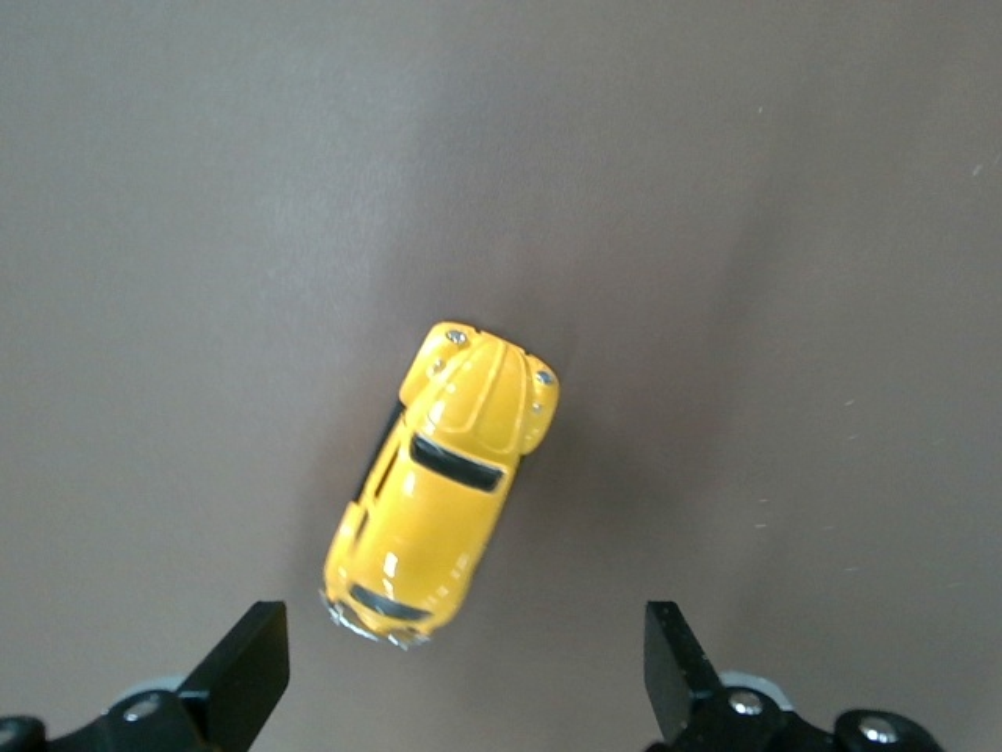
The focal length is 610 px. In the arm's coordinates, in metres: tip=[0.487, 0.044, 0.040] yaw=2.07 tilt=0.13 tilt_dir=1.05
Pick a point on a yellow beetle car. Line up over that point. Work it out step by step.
Yellow beetle car: pixel (478, 398)
Where the gripper would land: (467, 574)
Offset right in the image ~ 0.005 m
Offset up in the image ~ 0.053 m
Image right, in the arm's axes = (cos(yaw), sin(yaw)) = (cos(2.07), sin(2.07)) = (-0.479, 0.878)
Image up, in the arm's axes = (-sin(yaw), cos(yaw)) = (-0.878, -0.479)
Move = offset right * image right + offset up * image up = 0.005 * (-0.479, 0.878) + 0.053 * (-0.878, -0.479) = (-0.049, -0.021) m
Target = tip + move = (0.487, 0.044) + (-0.049, -0.021) = (0.438, 0.023) m
Distance to move = sqrt((-0.049)**2 + (-0.021)**2) = 0.053 m
Already lined up (within 0.02 m)? 0.053 >= 0.02, so no
